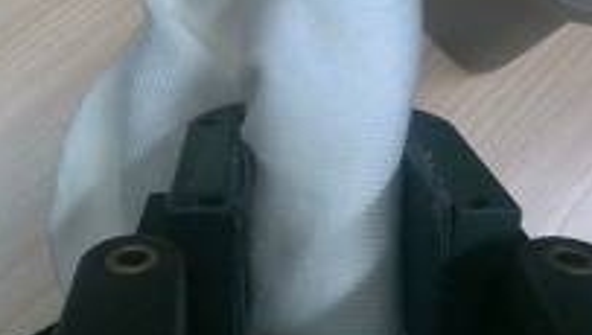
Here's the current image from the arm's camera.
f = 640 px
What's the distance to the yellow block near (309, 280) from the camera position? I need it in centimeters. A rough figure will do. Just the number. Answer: No yellow block visible.
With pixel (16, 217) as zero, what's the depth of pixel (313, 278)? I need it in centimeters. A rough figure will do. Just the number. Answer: -12
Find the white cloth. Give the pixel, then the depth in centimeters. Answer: (296, 83), 9 cm
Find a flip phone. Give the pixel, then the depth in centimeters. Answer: Not found.
